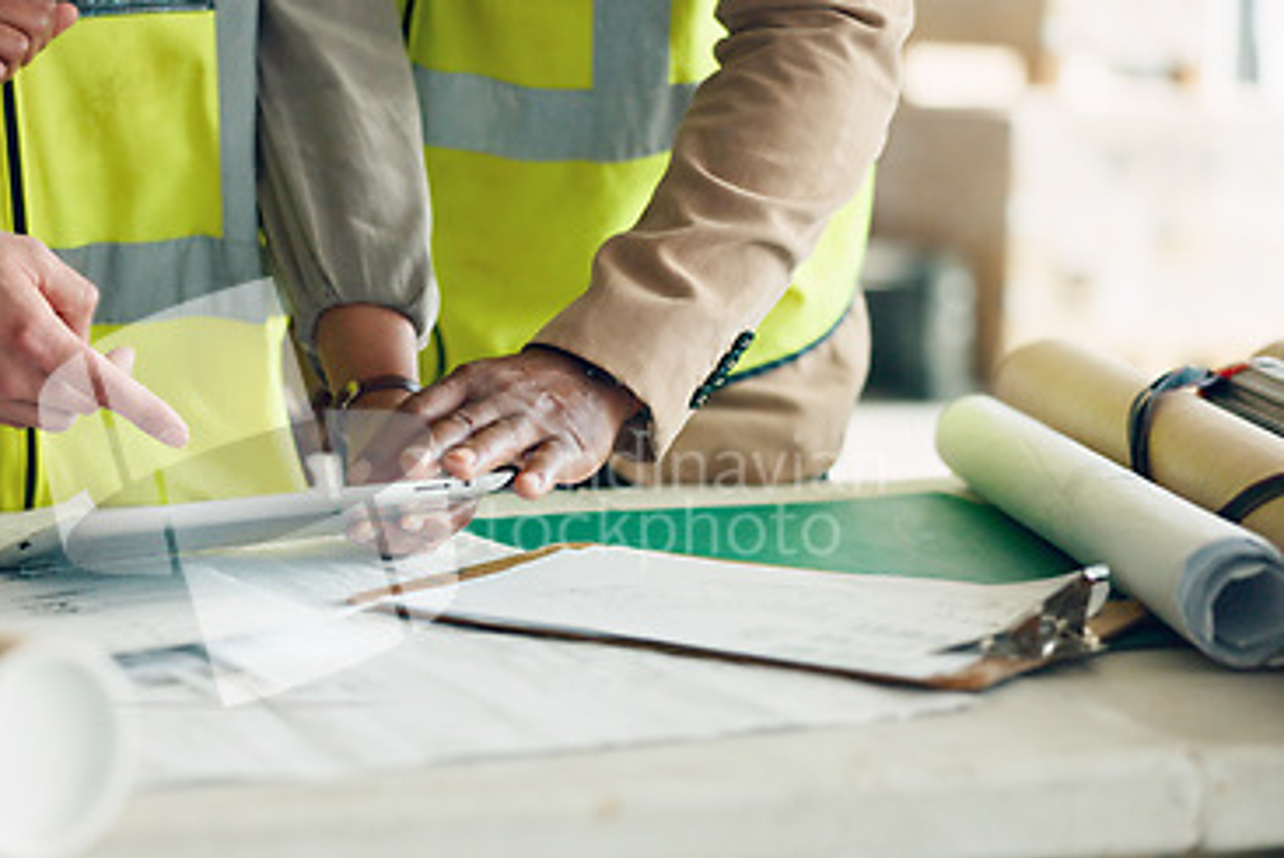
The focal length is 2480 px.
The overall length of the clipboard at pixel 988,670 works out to 0.301 m.
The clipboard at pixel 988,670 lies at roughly 0.917 m from the camera.
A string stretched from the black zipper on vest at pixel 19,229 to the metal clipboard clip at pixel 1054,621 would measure 0.607 m.
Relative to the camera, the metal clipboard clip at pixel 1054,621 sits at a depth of 0.968 m.
